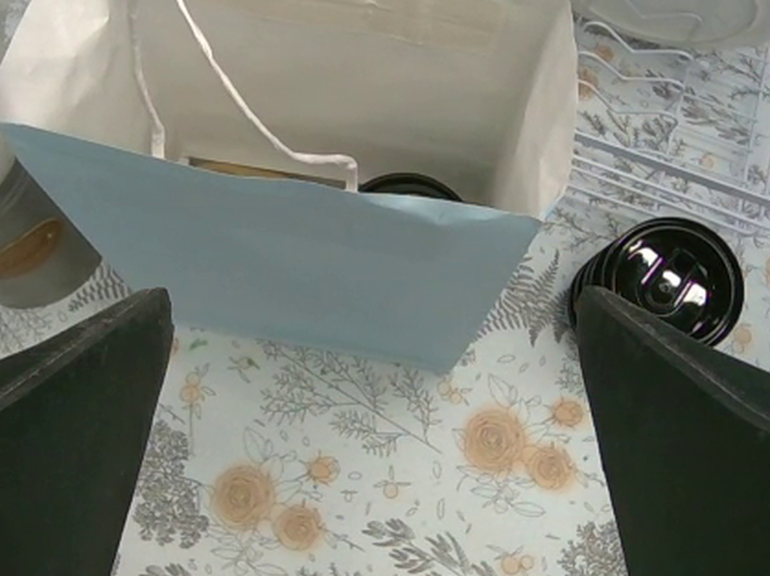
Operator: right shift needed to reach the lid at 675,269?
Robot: Yes.
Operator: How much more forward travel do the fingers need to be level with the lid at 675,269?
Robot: Approx. 19.4 centimetres.
